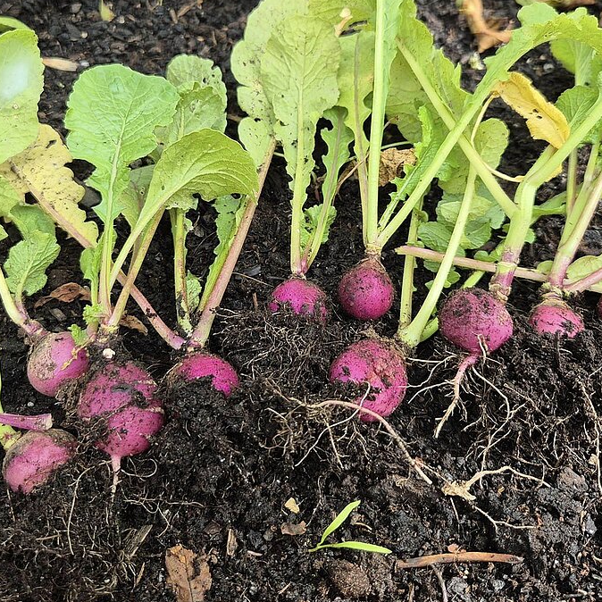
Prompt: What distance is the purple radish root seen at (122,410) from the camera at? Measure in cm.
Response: I'd say 36.3 centimeters.

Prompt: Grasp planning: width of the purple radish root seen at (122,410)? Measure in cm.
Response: 3.3 centimeters, roughly.

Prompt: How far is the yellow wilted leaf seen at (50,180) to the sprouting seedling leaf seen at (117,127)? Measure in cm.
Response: Estimated: 4.7 centimeters.

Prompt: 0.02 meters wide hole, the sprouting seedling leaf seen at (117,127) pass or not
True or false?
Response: False

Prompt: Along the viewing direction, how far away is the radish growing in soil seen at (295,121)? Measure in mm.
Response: Somewhere near 436 millimeters.

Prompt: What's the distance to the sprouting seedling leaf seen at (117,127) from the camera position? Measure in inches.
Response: 16.1 inches from the camera.

